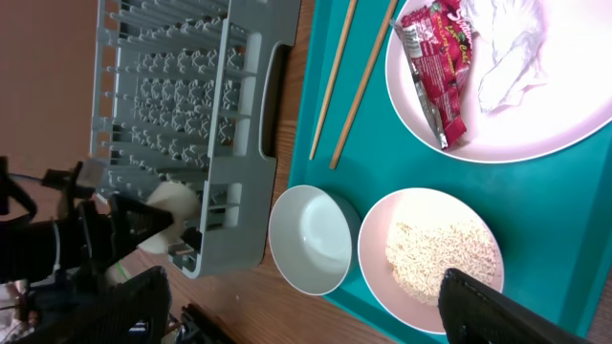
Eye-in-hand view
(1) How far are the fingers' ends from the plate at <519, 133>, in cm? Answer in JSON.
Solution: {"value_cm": 24.0}
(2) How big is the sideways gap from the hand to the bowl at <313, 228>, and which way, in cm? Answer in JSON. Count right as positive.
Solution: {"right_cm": 1.1}
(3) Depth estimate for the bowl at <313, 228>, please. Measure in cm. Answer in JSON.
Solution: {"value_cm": 38.9}
